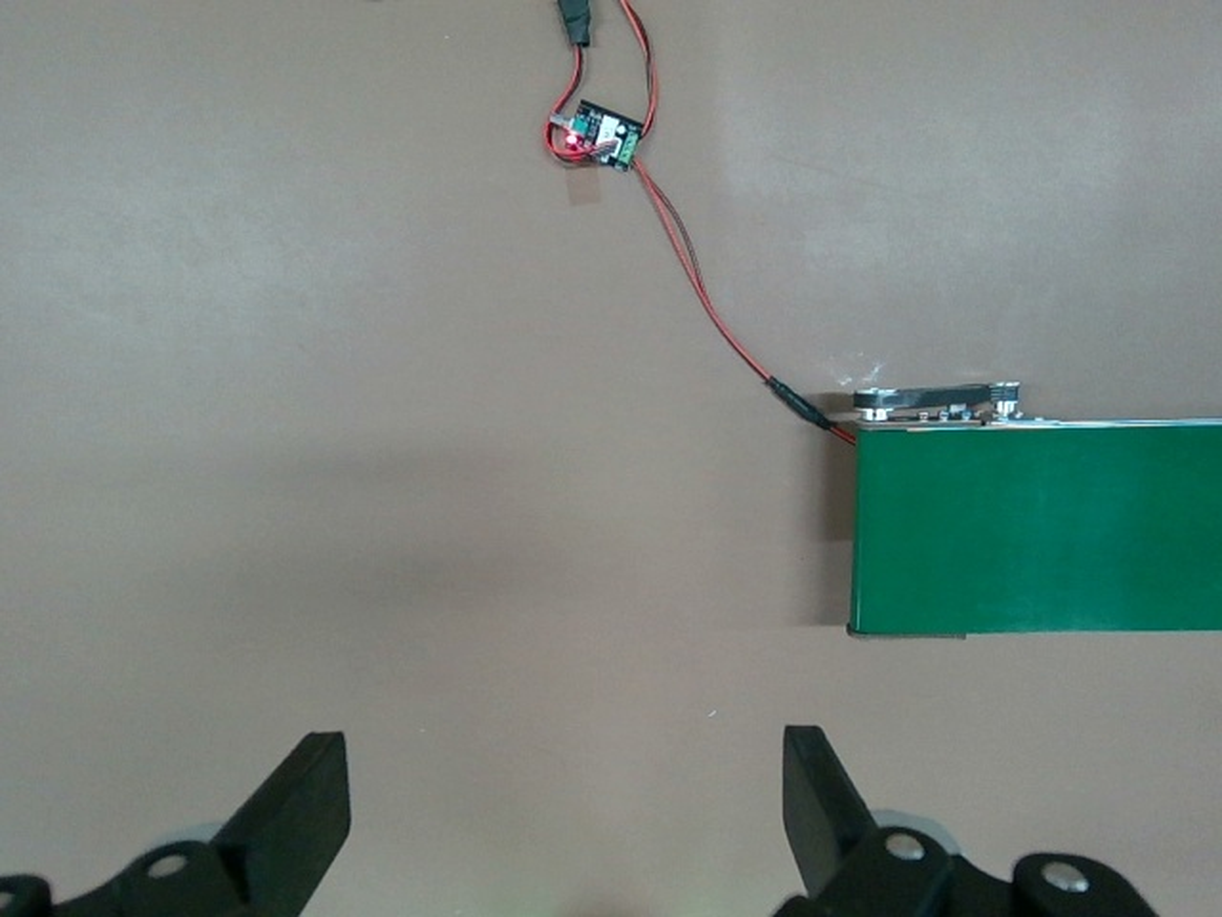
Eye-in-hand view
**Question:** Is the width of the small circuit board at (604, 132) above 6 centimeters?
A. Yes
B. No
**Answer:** B.

